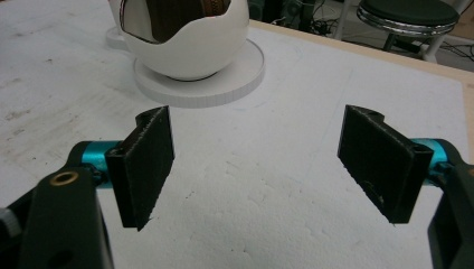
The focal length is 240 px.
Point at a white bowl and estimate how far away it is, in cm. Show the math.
Position in the image: (199, 50)
Edge pixels: (125, 40), (244, 40)
Size in pixels = 244 - 125 = 119 px
Actual size: about 11.8 cm
Depth = focal length * actual size / size in pixels = 240 * 11.8 / 119 = 23.8 cm
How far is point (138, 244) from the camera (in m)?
0.161
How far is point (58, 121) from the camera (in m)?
0.246
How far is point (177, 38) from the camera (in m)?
0.212
